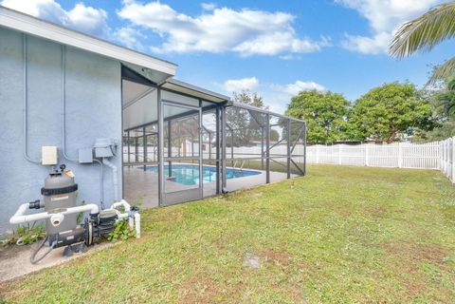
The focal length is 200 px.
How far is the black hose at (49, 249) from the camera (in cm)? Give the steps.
Edge pixels: (54, 239), (33, 264)
Actual size ≈ 36.7 cm
Size in the image = sqrt((54 - 33)^2 + (264 - 239)^2) = 33 px
Distance = focal length * actual size / size in the image = 200 * 36.7 / 33 = 222.4 cm
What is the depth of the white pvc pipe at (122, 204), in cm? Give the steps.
Edge pixels: (111, 205), (130, 210)
Actual size ≈ 31.0 cm
Size in the image = sqrt((130 - 111)^2 + (210 - 205)^2) = 20 px
Distance = focal length * actual size / size in the image = 200 * 31.0 / 20 = 310.0 cm
